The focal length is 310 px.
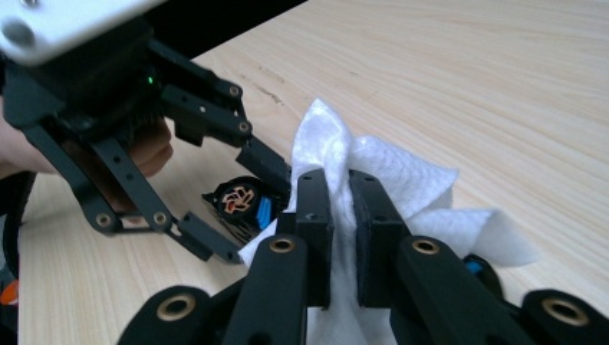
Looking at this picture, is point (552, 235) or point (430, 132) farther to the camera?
point (430, 132)

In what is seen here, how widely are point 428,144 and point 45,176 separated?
0.38m

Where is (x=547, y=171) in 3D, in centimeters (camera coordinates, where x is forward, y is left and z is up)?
(20.3, -16.1, 0.1)

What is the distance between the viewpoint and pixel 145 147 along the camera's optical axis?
0.19 metres

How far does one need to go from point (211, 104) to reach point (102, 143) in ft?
0.18

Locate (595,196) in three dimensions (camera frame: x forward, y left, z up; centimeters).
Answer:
(18.6, -17.5, -1.4)

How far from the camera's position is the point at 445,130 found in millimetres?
247

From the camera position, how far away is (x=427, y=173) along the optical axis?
10.8cm

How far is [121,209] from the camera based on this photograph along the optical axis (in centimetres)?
14.6

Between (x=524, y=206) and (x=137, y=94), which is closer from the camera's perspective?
(x=137, y=94)

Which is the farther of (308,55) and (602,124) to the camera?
(308,55)

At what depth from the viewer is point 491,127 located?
0.782ft

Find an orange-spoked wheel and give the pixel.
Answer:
(237, 199)

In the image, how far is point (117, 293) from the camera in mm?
212

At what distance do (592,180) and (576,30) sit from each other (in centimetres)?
19.2

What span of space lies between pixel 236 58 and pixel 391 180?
14.26 inches

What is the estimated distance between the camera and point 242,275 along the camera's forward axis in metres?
0.20

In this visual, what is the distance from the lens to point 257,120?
30.9 cm

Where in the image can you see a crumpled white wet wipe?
(388, 180)
